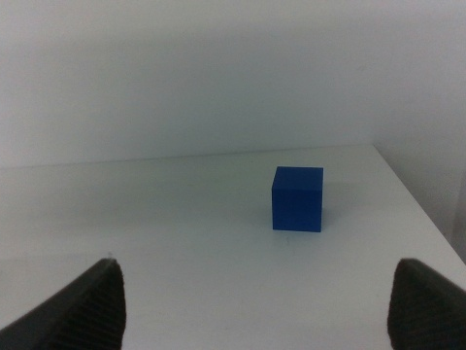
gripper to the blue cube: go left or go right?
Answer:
right
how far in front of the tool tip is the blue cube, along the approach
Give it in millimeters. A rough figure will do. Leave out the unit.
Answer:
319
